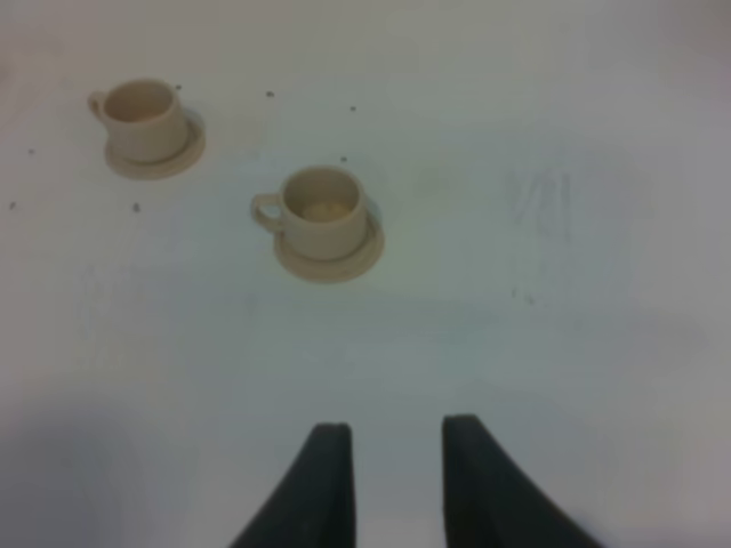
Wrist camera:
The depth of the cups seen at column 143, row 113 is 540 millimeters.
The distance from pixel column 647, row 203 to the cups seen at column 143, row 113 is 386 millimeters.
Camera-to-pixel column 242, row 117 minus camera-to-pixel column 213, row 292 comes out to 118 millimeters.
